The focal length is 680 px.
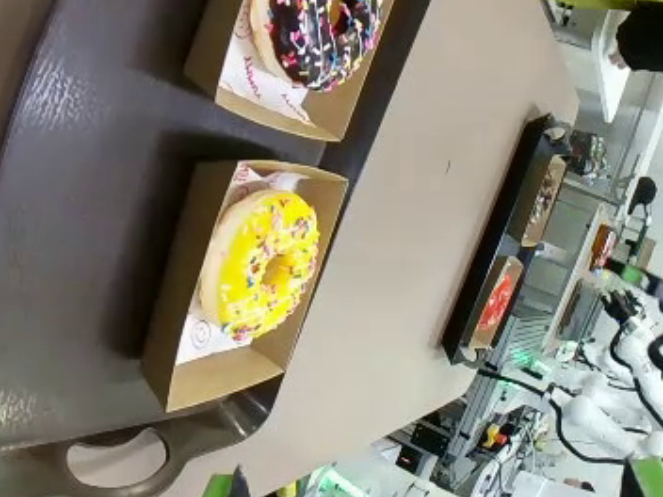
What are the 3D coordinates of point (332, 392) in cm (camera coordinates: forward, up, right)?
(66.5, -14.2, -0.1)

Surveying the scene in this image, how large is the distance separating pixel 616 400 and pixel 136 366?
3033 mm

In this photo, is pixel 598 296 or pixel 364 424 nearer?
pixel 364 424

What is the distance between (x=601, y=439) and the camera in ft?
8.95

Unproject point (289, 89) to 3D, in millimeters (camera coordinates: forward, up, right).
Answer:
(385, 91, -26)

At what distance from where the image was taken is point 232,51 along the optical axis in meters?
0.34

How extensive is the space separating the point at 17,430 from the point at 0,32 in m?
0.19

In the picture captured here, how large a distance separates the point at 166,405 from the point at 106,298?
67 millimetres

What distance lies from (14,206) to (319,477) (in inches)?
37.37

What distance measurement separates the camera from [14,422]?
31.5 centimetres

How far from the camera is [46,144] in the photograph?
10.95 inches

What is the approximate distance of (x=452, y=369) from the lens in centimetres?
105.7

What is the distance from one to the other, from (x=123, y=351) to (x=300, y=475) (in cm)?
35.1

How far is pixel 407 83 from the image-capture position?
55.7cm

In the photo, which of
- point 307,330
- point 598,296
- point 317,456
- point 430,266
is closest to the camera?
point 307,330

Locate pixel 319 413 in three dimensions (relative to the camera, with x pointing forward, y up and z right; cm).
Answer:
(65.5, -16.0, -1.4)

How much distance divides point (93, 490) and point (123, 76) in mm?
217

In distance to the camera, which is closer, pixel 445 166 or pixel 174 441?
pixel 174 441

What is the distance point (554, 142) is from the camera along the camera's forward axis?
3.344 feet

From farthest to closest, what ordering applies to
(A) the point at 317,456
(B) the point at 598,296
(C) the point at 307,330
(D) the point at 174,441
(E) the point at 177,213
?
(B) the point at 598,296, (A) the point at 317,456, (C) the point at 307,330, (D) the point at 174,441, (E) the point at 177,213

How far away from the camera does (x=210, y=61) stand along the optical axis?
0.32 meters

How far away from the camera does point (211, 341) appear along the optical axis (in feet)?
1.40
